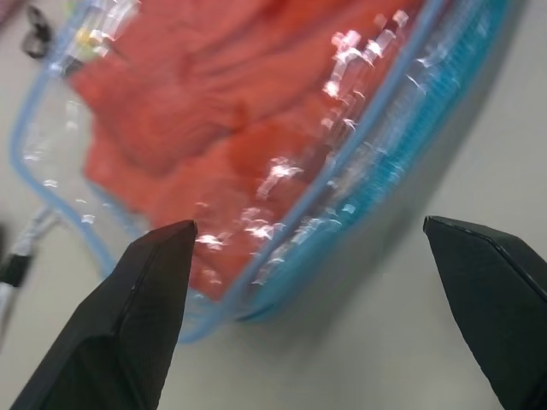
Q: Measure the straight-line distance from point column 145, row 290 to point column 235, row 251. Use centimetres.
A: 5.4
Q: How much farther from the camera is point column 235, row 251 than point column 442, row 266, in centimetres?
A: 2.7
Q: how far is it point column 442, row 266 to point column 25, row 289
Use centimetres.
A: 29.6
